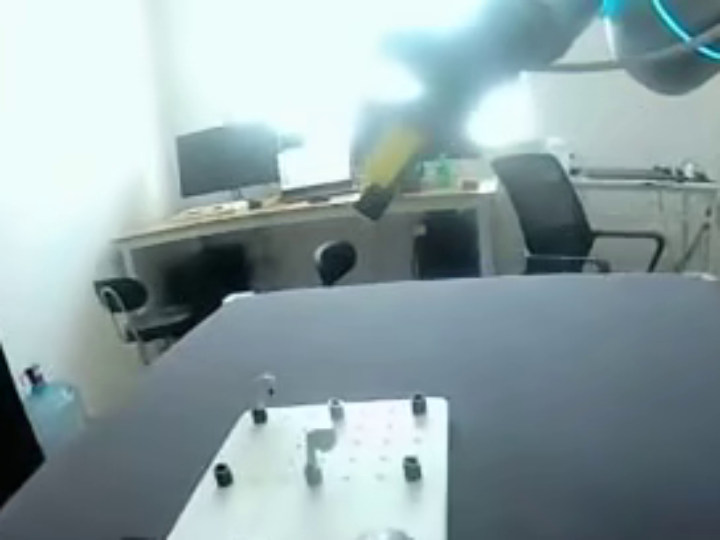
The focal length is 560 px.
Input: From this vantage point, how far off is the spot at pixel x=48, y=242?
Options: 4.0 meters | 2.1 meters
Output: 2.1 meters
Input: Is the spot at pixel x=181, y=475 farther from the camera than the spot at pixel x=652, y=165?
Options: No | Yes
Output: No
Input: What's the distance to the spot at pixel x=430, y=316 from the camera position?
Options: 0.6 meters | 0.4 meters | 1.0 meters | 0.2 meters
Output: 0.6 meters
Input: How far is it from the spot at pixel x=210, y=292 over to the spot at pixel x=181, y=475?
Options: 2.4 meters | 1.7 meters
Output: 2.4 meters
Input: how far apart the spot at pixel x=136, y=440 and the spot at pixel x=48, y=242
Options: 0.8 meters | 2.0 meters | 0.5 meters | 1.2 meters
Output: 2.0 meters
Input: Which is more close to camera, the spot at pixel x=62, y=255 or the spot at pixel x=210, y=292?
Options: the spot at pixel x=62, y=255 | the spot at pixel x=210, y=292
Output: the spot at pixel x=62, y=255
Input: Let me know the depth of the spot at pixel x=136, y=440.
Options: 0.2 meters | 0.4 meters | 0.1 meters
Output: 0.4 meters
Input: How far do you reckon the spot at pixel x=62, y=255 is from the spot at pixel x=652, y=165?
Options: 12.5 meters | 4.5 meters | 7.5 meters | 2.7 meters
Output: 2.7 meters
